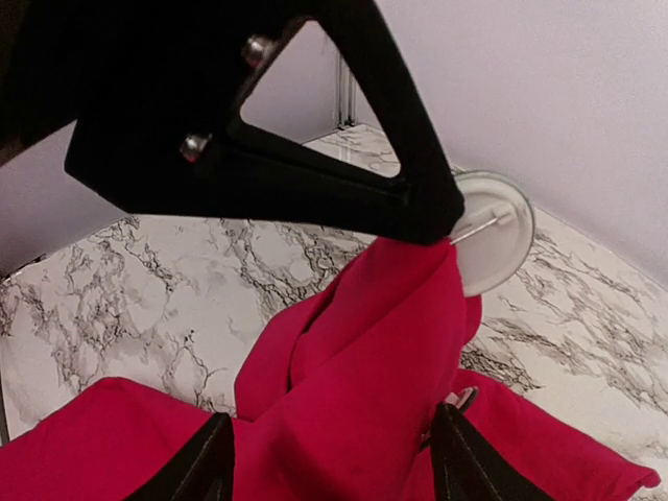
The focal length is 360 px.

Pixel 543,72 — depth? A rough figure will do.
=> Close to 41 centimeters.
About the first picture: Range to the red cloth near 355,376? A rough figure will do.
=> It's roughly 9 centimeters from the lens.
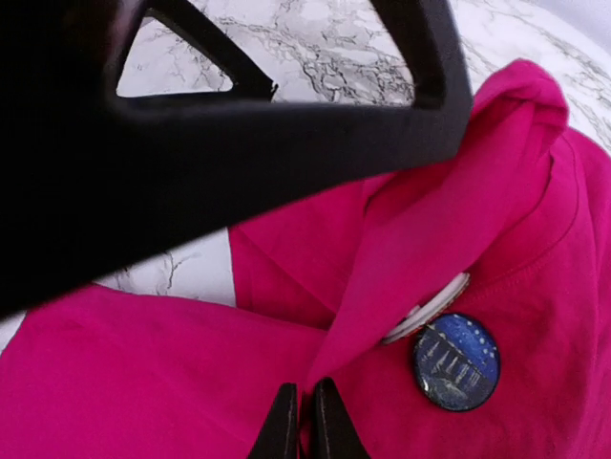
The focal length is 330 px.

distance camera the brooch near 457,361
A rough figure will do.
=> It's 12 centimeters away.
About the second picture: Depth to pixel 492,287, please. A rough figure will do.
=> 13 centimeters or so.
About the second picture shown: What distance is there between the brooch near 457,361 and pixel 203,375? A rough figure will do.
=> 11 centimeters or so.
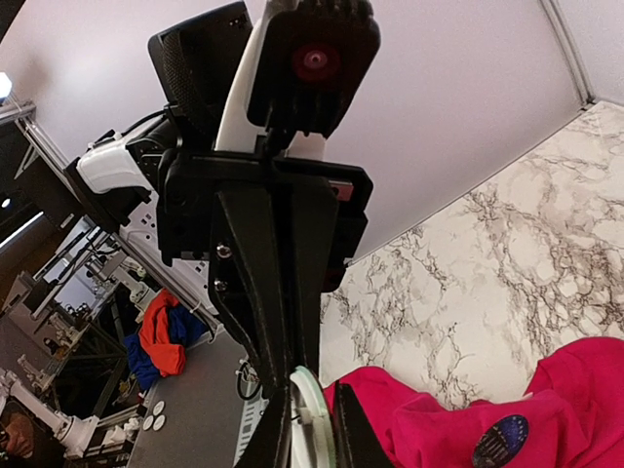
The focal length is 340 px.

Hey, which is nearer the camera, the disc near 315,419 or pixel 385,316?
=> The closer one is the disc near 315,419.
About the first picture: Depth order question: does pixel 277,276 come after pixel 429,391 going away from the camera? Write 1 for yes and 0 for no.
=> 1
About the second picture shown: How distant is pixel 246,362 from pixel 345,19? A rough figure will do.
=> I'd say 29 centimeters.
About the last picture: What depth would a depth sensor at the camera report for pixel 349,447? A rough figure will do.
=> Pixel 349,447 sits about 6 centimeters away.
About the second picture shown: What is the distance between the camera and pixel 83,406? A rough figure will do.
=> 15 centimeters or so.
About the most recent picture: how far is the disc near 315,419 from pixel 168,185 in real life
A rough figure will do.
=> Somewhere around 10 centimeters.
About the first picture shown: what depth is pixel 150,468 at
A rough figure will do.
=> I'd say 21 centimeters.
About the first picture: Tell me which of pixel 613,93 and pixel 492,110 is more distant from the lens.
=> pixel 492,110
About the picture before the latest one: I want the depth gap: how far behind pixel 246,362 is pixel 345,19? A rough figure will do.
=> About 13 centimeters.
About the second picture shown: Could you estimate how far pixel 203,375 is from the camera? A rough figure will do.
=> It's about 13 centimeters away.
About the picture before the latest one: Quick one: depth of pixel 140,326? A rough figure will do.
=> Close to 14 centimeters.
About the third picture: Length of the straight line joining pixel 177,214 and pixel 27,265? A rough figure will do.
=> About 444 centimeters, straight-line.
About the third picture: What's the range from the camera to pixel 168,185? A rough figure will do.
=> Depth: 13 centimeters.
